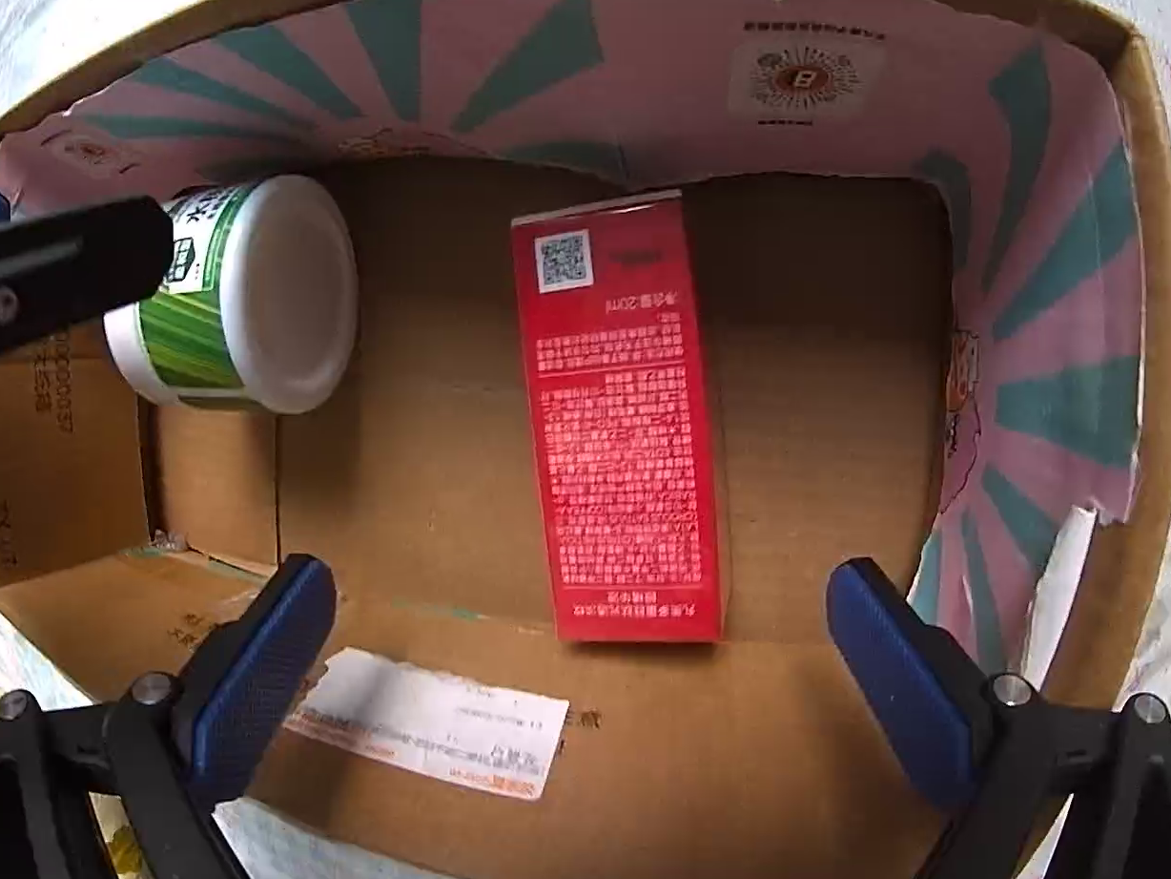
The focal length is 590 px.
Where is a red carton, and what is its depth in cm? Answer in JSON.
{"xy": [624, 424], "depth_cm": 12.7}
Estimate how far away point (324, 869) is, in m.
0.084
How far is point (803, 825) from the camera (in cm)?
9.0
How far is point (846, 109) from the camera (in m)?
0.104
